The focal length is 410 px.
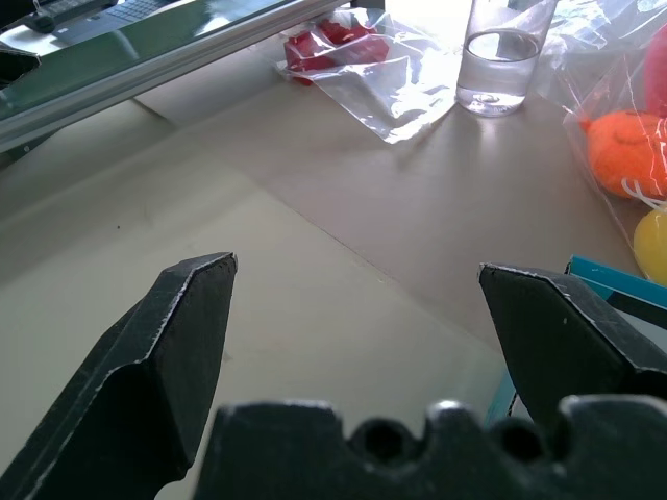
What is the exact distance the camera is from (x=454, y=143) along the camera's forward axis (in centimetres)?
33.2

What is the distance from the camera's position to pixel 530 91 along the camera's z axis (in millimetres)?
365

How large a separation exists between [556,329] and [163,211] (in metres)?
0.280

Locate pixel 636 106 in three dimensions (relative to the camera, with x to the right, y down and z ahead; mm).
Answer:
(207, -96, 275)

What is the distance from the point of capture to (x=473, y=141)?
1.092 ft

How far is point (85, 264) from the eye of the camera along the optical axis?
0.270 meters

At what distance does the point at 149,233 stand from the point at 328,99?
0.691ft

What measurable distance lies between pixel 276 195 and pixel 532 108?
235mm

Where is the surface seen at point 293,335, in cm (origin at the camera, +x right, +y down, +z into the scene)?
(-1.9, 4.6, 22.1)

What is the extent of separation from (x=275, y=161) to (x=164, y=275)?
0.871 feet

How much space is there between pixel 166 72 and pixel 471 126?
265mm

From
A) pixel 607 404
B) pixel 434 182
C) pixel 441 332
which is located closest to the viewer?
pixel 607 404

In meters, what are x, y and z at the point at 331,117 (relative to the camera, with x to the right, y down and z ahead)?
(0.003, -0.119, 0.370)

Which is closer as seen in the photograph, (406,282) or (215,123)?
(406,282)

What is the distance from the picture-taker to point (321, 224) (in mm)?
278

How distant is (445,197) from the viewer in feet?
0.944

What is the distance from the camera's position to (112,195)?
0.318 m

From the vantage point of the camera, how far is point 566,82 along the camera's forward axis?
34.0cm

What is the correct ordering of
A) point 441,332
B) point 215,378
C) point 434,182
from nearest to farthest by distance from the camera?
point 215,378 → point 441,332 → point 434,182

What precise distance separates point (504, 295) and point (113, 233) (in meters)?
0.273

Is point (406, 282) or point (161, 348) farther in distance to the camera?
point (406, 282)

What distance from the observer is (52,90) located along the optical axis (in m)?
0.306

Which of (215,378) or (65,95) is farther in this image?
(65,95)
